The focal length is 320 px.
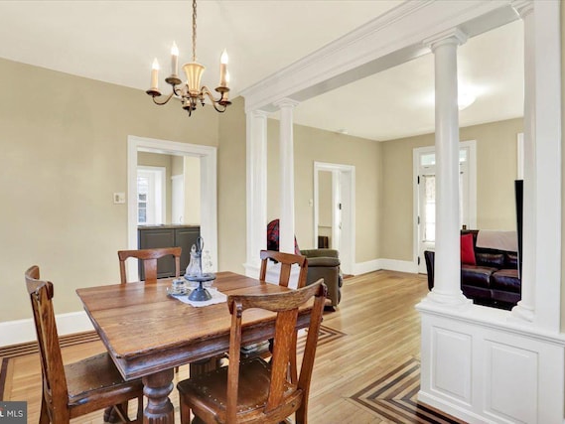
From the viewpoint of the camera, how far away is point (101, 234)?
11.5 ft

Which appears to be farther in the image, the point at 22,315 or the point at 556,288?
the point at 22,315

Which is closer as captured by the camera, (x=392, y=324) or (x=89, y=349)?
(x=89, y=349)

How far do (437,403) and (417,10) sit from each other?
2.57 metres

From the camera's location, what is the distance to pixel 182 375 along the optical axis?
98.7 inches

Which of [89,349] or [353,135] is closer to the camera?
[89,349]

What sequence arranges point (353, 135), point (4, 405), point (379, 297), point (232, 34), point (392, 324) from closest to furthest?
1. point (4, 405)
2. point (232, 34)
3. point (392, 324)
4. point (379, 297)
5. point (353, 135)

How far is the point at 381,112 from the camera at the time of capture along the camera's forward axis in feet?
15.7

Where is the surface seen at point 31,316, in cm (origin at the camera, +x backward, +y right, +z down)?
(-309, -244, 101)

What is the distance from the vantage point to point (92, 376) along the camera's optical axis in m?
1.50

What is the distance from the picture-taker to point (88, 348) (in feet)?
9.73

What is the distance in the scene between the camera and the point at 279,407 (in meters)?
1.33

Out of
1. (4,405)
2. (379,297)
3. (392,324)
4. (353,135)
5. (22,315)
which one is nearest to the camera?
(4,405)

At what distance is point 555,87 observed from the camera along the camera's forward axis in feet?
5.38

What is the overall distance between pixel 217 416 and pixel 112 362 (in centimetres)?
69

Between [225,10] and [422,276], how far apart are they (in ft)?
18.5

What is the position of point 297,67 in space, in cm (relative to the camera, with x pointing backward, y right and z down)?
(-311, 14, -139)

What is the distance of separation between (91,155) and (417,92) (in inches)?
150

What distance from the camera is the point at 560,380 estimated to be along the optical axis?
1622 mm

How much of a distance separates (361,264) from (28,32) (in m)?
5.86

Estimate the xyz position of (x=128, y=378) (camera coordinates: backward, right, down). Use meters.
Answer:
(-1.16, -0.56, 0.60)

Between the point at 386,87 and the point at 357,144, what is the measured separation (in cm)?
259

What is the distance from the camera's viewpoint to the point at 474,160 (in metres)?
5.58
